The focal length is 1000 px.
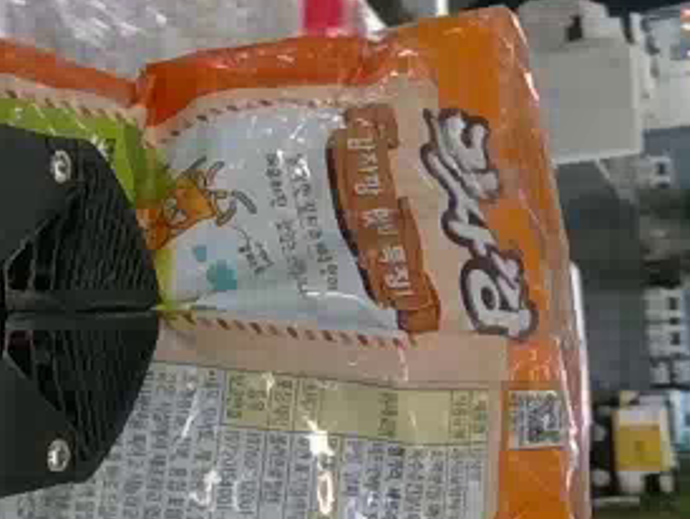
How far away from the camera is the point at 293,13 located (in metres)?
0.37

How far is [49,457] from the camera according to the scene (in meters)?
0.14

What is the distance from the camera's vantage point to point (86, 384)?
148 millimetres

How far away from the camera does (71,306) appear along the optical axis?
14.6cm

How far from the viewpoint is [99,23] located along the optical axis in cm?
34.2

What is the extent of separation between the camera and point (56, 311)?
0.473 feet
